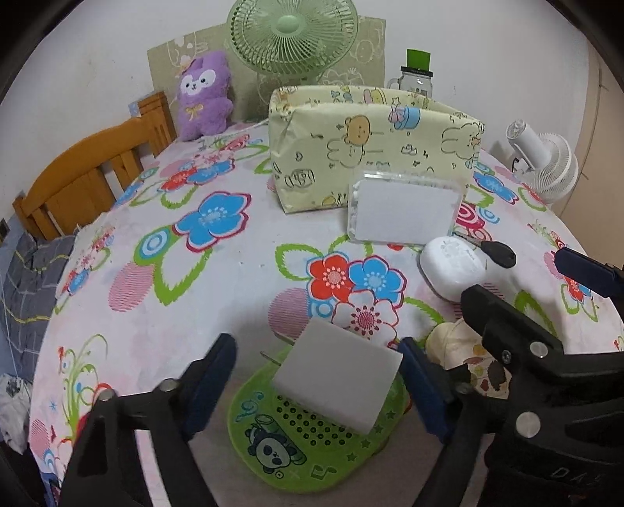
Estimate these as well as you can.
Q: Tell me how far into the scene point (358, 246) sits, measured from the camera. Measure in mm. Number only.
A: 185
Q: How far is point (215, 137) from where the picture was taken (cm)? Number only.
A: 41.6
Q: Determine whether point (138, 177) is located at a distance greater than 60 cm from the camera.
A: No.
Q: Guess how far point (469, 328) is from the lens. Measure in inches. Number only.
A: 4.9
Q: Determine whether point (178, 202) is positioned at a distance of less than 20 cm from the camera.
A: No.
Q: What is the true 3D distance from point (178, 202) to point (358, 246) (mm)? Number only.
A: 221
